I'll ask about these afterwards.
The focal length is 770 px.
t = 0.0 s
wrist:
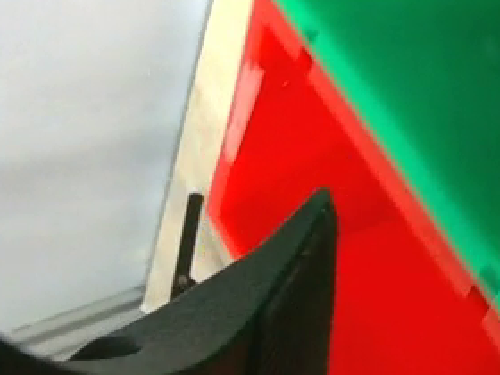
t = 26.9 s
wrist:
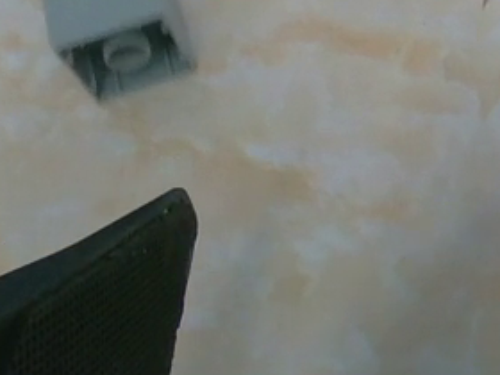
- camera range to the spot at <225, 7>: 25.4 cm
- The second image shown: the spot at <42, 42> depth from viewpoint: 26.6 cm
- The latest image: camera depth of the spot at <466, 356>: 19.5 cm
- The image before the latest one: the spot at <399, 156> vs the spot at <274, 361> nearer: the spot at <274, 361>
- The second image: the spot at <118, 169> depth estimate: 24.1 cm
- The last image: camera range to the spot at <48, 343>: 10.0 cm
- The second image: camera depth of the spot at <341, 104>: 23.1 cm
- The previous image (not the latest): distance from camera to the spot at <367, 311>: 30.3 cm
